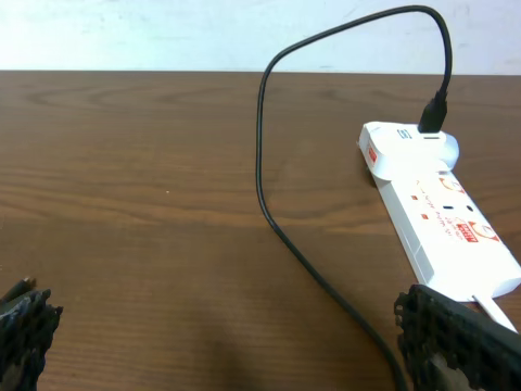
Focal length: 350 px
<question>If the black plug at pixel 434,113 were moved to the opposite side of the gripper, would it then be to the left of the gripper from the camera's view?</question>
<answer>yes</answer>
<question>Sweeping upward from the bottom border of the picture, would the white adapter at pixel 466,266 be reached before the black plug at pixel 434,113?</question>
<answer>yes</answer>
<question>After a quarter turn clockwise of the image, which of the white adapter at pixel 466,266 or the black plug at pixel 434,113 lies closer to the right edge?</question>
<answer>the black plug</answer>
